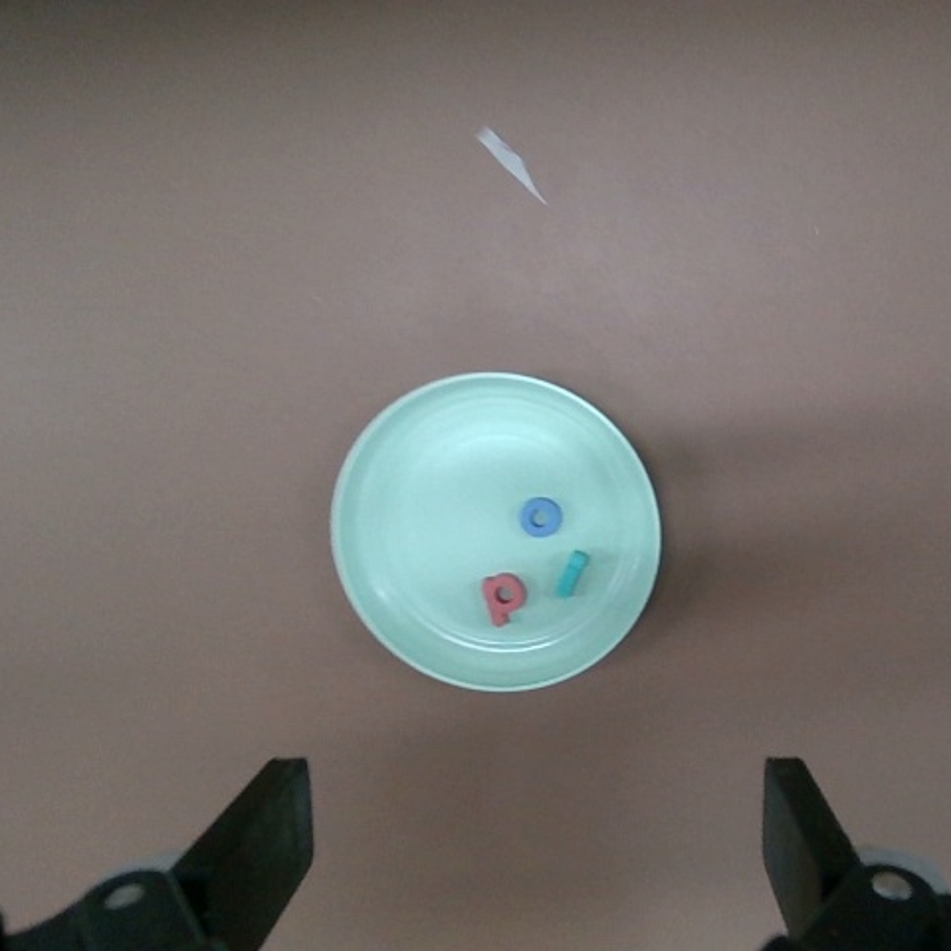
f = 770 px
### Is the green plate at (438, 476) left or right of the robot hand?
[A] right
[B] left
B

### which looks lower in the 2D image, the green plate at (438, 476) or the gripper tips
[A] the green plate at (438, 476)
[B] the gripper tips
B

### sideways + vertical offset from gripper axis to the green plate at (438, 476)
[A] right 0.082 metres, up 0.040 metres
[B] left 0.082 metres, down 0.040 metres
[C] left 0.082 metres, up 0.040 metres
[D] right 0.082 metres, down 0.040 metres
C

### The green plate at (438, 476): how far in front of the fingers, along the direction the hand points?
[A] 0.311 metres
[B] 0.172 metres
A

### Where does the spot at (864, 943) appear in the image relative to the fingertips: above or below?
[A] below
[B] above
A

